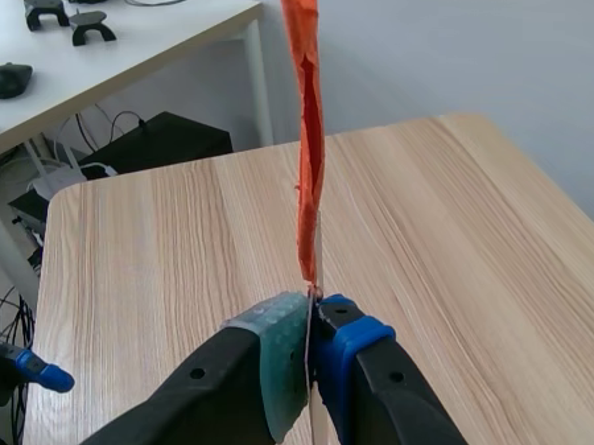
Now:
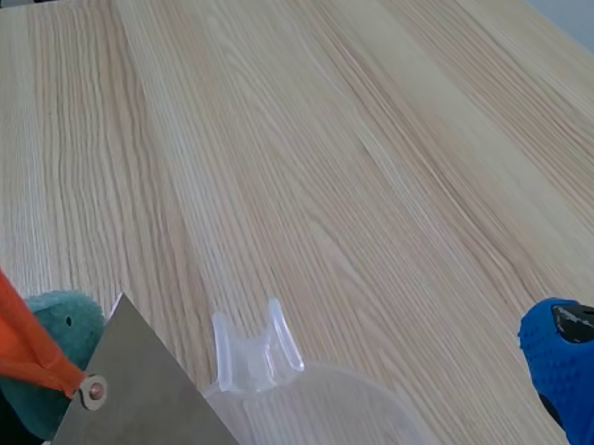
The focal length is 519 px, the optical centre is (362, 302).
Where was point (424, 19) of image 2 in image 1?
[450, 182]
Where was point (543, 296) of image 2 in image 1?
[521, 427]
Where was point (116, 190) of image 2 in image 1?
[215, 328]
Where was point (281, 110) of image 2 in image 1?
[335, 264]
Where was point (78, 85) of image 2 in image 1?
[188, 238]
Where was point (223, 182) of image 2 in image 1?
hidden
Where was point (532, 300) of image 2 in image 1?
[513, 432]
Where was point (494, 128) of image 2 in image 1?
[497, 283]
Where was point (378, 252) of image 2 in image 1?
hidden
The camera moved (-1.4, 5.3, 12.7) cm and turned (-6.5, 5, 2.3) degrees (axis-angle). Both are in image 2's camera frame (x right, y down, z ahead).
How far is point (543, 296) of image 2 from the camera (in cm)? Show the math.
In image 1: (521, 427)
Lens distortion: small
Corrected for the turn = (521, 427) rotated by (6.5, -5, -2.3) degrees = (474, 359)
Disparity in x = 474 - 543 = -69 px
Pixels from centre = 474 - 362 = 112 px
Depth = (focal length * move right - pixels from centre * move ahead) / disparity = (519 * (-1.4) - 112 * 12.7) / (-69) = (-726.6 - 1422.4) / (-69) = -2149 / (-69) = 31.1 cm
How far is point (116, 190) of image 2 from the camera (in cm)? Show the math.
In image 1: (215, 328)
Lens distortion: small
Corrected for the turn = (215, 328) rotated by (6.5, -5, -2.3) degrees = (165, 276)
Disparity in y = 276 - 190 = 86 px
Pixels from centre = 276 - 302 = -26 px
Depth = (focal length * move down - pixels from centre * move ahead) / disparity = (519 * 5.3 - (-26) * 12.7) / 86 = (2750.7 - (-330.2)) / 86 = 3080.9 / 86 = 35.8 cm
